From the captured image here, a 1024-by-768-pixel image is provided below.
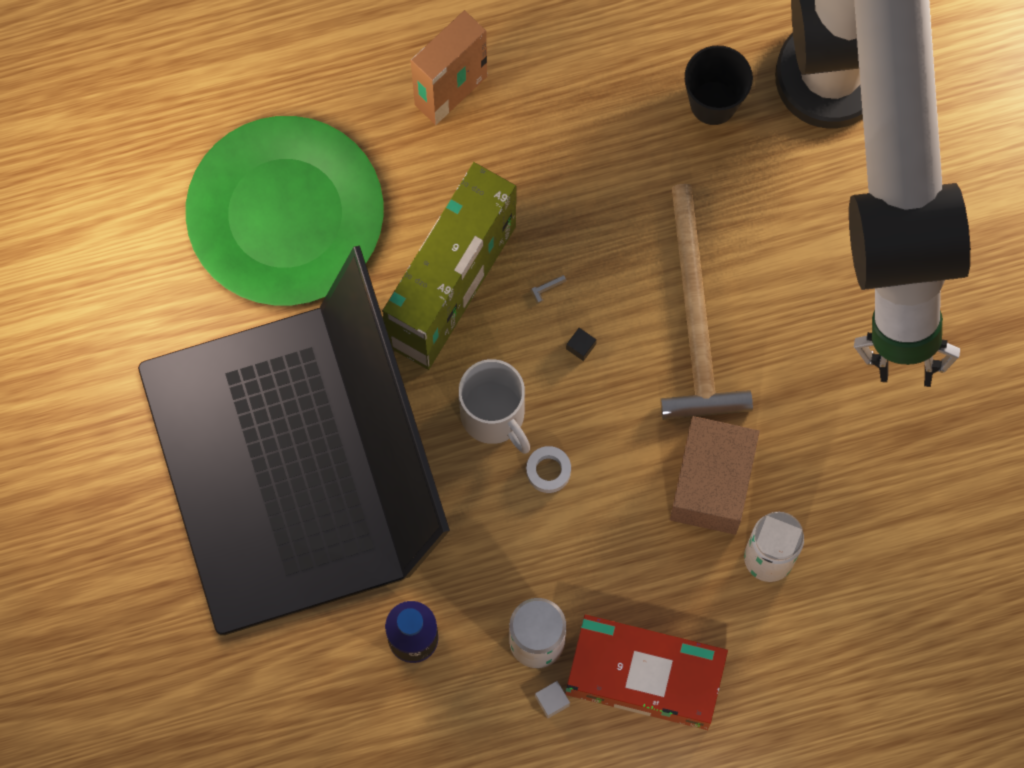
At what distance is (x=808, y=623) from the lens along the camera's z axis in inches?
145.40

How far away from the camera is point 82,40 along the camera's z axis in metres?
3.868

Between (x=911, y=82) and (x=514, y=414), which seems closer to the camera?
(x=911, y=82)

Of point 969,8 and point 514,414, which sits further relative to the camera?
point 969,8

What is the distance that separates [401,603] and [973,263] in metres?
0.835

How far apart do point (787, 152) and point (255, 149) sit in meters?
0.665

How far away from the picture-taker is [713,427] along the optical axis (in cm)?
366.1

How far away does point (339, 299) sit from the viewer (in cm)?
368.0

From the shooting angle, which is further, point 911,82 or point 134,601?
point 134,601

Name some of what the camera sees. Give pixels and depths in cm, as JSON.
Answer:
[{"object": "bottle", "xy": [411, 631], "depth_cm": 356.3}]

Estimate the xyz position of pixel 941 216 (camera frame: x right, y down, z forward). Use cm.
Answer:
(46.0, -17.9, 328.3)

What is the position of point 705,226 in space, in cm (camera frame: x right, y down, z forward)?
(24.1, -19.6, 381.1)

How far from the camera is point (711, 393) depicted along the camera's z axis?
3736mm

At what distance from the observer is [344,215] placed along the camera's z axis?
380.9cm

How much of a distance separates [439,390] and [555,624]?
0.361 m

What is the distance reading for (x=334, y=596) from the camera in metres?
3.688

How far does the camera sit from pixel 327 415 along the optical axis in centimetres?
374.0

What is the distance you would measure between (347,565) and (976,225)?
0.888 m
